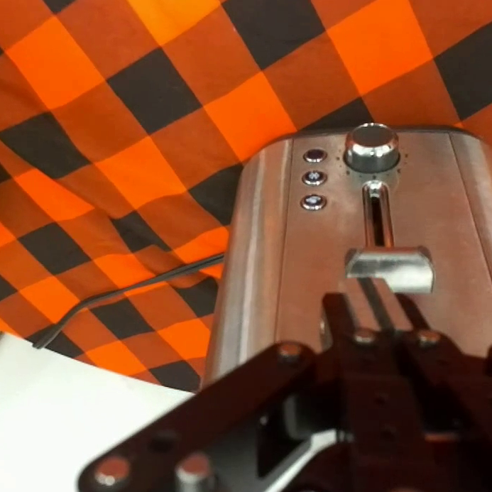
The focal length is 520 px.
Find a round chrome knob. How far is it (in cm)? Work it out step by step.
Position in the image: (370, 143)
Edge pixels: (345, 148), (397, 148)
Span in pixels = 397 - 345 = 52 px
Real span ≈ 2.5 cm
Distance = focal length * real span / span in pixels = 520 * 2.5 / 52 = 25.0 cm
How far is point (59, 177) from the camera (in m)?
0.331
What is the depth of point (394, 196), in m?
0.242
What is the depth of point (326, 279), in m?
0.212
